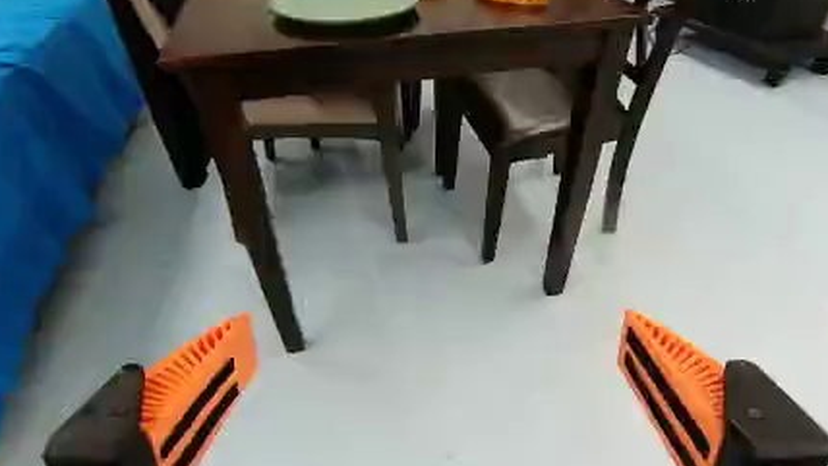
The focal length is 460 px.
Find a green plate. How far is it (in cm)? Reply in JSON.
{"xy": [335, 0], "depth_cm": 77.2}
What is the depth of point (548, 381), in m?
1.016
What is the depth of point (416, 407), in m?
0.962
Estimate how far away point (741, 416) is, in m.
0.113
